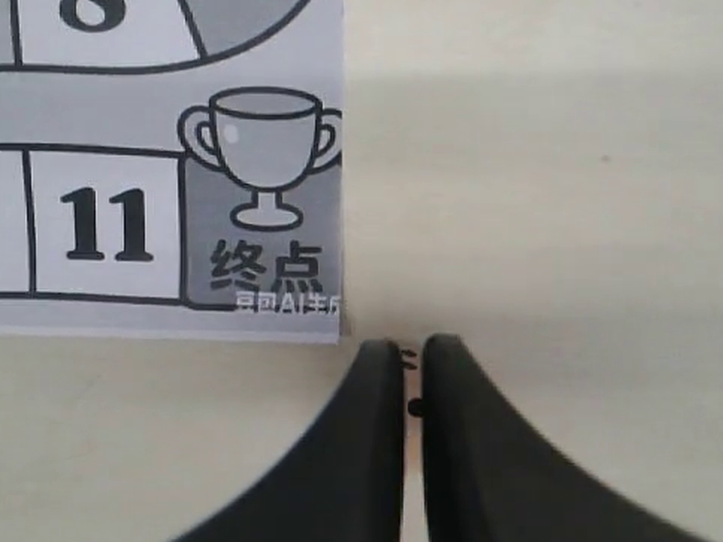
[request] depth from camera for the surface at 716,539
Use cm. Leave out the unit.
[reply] 24.1
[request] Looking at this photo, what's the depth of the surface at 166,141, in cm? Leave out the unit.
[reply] 22.2
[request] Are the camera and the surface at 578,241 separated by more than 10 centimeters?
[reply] Yes.
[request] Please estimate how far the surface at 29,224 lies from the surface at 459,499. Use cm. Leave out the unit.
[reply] 19.5
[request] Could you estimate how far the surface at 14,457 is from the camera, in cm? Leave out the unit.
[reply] 24.7
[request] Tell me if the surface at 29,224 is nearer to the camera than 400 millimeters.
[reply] Yes.
